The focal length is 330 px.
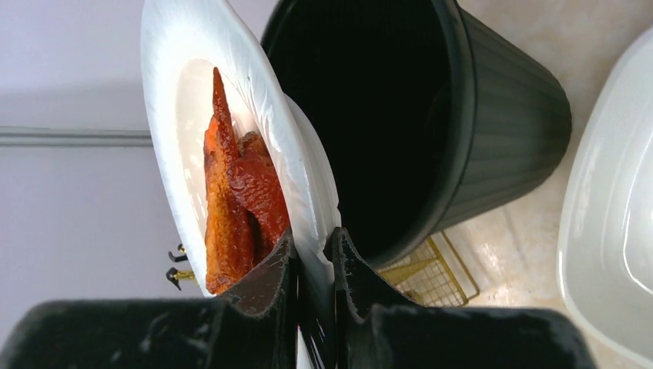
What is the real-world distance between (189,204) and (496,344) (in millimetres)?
231

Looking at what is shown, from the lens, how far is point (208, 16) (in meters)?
0.131

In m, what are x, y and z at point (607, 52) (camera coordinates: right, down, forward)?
(0.278, -0.133, 0.326)

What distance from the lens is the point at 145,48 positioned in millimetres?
182

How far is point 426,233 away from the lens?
193mm

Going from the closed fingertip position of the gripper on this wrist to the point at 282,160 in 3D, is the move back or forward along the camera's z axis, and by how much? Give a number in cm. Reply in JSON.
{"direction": "back", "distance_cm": 3.3}

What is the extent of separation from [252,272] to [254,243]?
0.066 metres

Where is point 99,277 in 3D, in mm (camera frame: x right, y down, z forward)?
(-459, 184, 665)

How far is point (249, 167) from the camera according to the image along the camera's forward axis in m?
0.143

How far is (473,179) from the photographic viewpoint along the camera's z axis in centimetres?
20.7

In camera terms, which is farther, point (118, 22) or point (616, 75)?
point (118, 22)

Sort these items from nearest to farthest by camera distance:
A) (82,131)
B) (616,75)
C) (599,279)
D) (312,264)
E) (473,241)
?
(312,264) → (616,75) → (599,279) → (473,241) → (82,131)

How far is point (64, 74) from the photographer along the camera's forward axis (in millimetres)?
533

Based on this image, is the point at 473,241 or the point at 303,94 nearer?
the point at 303,94

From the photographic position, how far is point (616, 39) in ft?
1.052

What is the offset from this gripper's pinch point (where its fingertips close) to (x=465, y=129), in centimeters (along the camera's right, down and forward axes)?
(7.5, -5.0, 2.0)

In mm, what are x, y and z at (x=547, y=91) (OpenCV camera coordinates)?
(194, -85, 291)

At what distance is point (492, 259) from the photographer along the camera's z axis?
429mm

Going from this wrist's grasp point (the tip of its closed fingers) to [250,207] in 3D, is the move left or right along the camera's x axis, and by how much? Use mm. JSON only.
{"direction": "left", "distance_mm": 30}

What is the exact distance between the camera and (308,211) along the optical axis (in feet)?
0.376

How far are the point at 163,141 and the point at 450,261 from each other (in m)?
0.407

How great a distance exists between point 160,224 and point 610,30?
82.8 cm

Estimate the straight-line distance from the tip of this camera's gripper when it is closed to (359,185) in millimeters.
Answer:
228

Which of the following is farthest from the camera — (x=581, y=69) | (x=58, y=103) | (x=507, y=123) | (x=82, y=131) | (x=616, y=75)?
(x=82, y=131)

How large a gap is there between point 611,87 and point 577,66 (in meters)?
0.097

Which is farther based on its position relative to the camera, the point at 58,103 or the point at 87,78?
the point at 58,103

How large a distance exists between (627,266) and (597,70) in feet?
0.648
